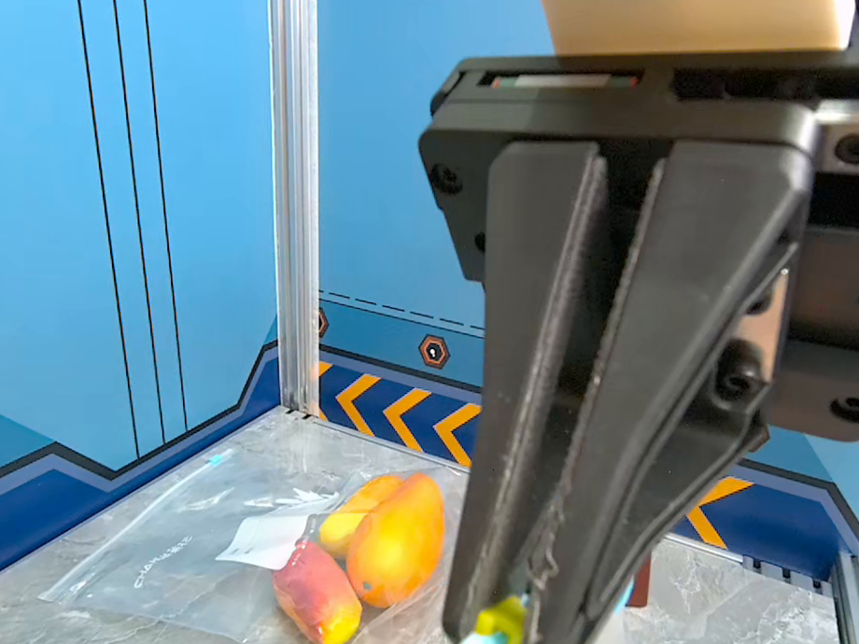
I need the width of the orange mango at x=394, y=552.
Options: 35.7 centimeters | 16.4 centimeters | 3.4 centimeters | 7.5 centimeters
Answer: 7.5 centimeters
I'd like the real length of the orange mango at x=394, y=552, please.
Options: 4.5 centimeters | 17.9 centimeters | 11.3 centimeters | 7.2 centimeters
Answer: 11.3 centimeters
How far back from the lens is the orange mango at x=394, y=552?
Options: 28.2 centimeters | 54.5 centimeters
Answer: 54.5 centimeters
